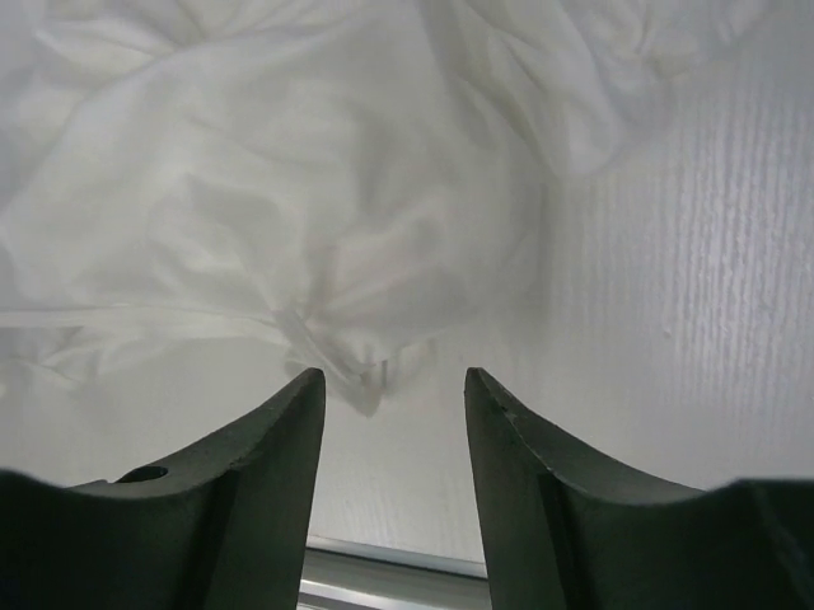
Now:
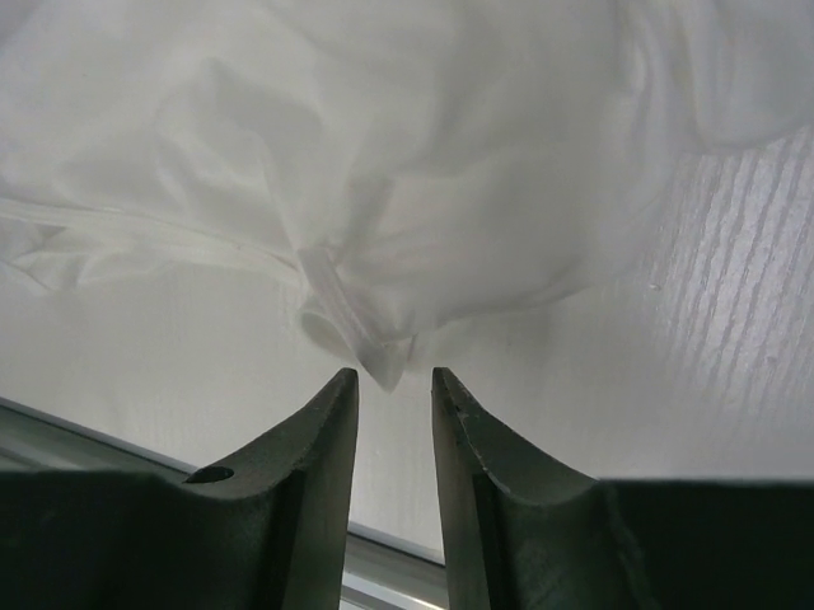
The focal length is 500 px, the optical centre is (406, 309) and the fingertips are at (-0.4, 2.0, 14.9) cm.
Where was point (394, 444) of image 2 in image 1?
[385, 464]
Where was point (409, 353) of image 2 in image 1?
[381, 382]
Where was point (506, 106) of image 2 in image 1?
[408, 176]
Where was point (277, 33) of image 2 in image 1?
[230, 149]
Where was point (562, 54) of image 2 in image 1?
[439, 132]
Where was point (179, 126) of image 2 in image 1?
[167, 230]
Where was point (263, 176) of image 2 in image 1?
[239, 258]
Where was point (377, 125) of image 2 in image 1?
[316, 206]
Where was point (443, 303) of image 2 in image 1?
[395, 334]
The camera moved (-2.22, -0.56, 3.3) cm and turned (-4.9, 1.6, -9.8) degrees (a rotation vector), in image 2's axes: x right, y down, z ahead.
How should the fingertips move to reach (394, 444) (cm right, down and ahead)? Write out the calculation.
Same point in image 1: (385, 464)
Lens distortion: small
Corrected for the turn = (385, 464) rotated by (4.9, -1.6, 9.8) degrees = (350, 412)
Shift in x = 350 - 394 = -44 px
Pixels from centre = 350 - 406 = -56 px
Depth = (focal length * move right - pixels from centre * move ahead) / shift = (500 * (-2.22) - (-56) * 3.3) / (-44) = (-1110 - (-184.8)) / (-44) = -925.2 / (-44) = 21.0 cm
Right of the camera = (x - centre x) * depth / focal length = (394 - 406) * 21.0 / 500 = -0.5 cm
Down from the camera = (y - centre y) * depth / focal length = (444 - 309) * 21.0 / 500 = 5.7 cm
Offset = (right, down, depth) - fingertips = (-0.5, 5.7, 21.0) - (-0.4, 2.0, 14.9) = (-0.1, 3.7, 6.1) cm
Would the fingertips close on that exact spot? no
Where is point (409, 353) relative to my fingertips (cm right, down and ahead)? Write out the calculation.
Same point in image 1: (381, 382)
Lens distortion: small
Corrected for the turn = (381, 382) rotated by (4.9, -1.6, 9.8) degrees = (359, 333)
Shift in x = 359 - 409 = -50 px
Pixels from centre = 359 - 406 = -47 px
Depth = (focal length * move right - pixels from centre * move ahead) / shift = (500 * (-2.22) - (-47) * 3.3) / (-50) = (-1110 - (-155.1)) / (-50) = -954.9 / (-50) = 19.1 cm
Right of the camera = (x - centre x) * depth / focal length = (409 - 406) * 19.1 / 500 = 0.1 cm
Down from the camera = (y - centre y) * depth / focal length = (353 - 309) * 19.1 / 500 = 1.7 cm
Offset = (right, down, depth) - fingertips = (0.1, 1.7, 19.1) - (-0.4, 2.0, 14.9) = (0.5, -0.3, 4.2) cm
Would the fingertips close on that exact spot? no
